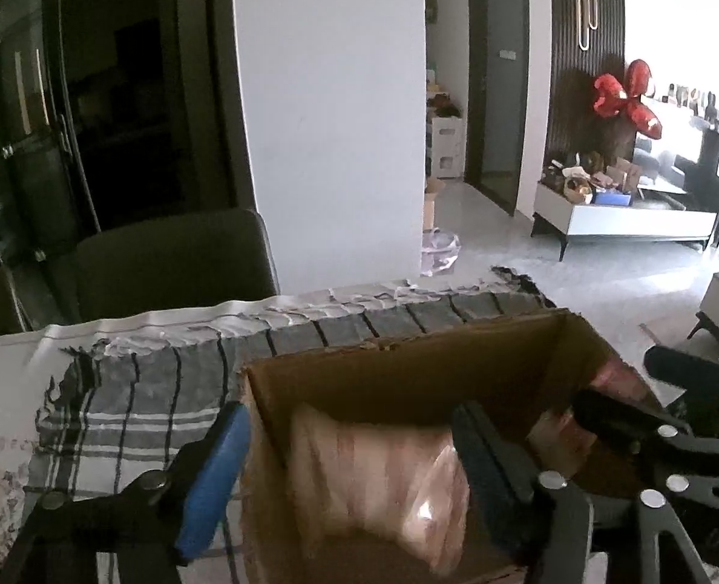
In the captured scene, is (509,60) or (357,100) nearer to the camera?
(357,100)

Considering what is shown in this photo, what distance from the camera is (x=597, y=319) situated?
160.4 centimetres

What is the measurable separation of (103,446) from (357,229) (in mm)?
1138

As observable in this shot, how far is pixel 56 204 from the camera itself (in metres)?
1.124

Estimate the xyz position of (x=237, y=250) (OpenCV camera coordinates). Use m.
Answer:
(-0.188, -0.066, 0.553)

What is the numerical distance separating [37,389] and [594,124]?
2880 mm

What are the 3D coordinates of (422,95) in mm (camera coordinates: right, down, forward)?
(212, -656, 1110)

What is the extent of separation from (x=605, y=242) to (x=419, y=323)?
7.369 ft

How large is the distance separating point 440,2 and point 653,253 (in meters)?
3.041

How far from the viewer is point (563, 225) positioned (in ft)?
6.472

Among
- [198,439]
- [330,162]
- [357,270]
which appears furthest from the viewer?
[357,270]

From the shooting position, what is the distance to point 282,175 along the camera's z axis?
1177 mm

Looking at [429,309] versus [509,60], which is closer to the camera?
[429,309]

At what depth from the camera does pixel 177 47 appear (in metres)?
1.026

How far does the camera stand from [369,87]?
1068 mm

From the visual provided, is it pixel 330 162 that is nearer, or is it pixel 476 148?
pixel 330 162

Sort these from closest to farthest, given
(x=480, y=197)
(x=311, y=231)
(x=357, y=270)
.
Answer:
1. (x=311, y=231)
2. (x=357, y=270)
3. (x=480, y=197)

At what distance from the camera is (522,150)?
2335 mm

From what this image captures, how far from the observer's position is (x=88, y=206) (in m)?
1.160

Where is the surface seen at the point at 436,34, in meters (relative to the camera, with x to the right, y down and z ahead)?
(0.804, -2.695, 3.148)

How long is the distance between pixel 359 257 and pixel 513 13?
236.7 cm

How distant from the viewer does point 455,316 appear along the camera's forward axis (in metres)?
0.482

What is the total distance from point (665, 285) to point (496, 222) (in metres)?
1.315
